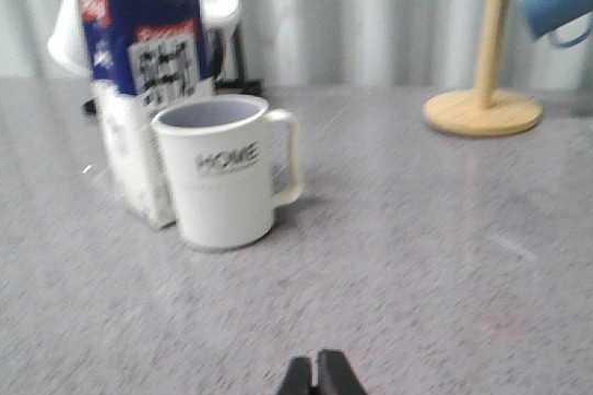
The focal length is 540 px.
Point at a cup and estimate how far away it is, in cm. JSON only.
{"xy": [212, 139], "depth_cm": 36.4}
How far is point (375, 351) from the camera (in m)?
0.310
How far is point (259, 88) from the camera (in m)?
0.771
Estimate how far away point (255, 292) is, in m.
0.368
